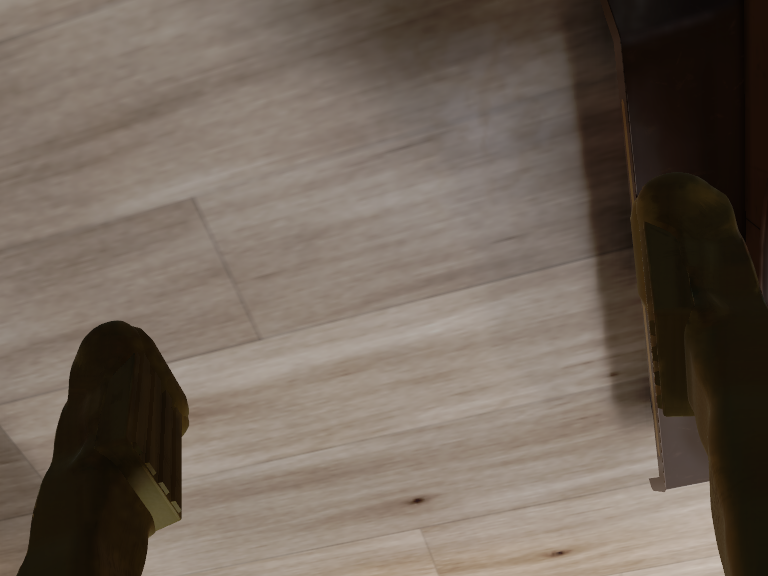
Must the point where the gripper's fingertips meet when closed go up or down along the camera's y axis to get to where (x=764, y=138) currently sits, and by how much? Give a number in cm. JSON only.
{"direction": "up", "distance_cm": 10.9}

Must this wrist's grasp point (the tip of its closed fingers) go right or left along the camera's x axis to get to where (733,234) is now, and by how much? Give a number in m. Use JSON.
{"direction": "right", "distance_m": 0.057}

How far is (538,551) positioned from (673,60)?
0.72 meters

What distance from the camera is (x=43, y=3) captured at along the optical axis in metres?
0.54

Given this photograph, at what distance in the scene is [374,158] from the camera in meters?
0.61

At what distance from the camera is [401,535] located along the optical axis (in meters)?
0.89

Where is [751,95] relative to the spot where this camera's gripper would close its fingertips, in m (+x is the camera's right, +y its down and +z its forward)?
(0.259, -0.140, 0.310)

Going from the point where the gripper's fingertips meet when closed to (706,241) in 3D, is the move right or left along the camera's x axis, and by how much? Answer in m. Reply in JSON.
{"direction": "right", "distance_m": 0.052}

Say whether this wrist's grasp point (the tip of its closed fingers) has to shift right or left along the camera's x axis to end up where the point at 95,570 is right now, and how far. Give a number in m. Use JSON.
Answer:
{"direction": "left", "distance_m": 0.041}

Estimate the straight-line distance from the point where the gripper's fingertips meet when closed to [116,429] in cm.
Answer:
5.8

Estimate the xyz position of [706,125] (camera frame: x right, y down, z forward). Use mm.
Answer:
(239, -120, 466)

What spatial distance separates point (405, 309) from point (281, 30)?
0.31 m

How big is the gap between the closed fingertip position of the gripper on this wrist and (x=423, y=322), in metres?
0.58

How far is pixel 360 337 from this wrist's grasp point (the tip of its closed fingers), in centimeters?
58.6

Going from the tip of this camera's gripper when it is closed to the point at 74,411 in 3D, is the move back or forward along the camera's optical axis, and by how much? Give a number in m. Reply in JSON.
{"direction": "back", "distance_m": 0.018}

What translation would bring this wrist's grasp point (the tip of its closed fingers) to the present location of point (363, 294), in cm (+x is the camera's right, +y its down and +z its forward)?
(-2.4, 0.3, 55.4)

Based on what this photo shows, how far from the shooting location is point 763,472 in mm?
67

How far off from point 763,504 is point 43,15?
0.64 meters

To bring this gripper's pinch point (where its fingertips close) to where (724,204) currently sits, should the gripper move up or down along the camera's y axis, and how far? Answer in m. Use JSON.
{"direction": "up", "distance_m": 0.018}

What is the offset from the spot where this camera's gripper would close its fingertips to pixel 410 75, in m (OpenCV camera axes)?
(0.023, -0.197, 0.436)
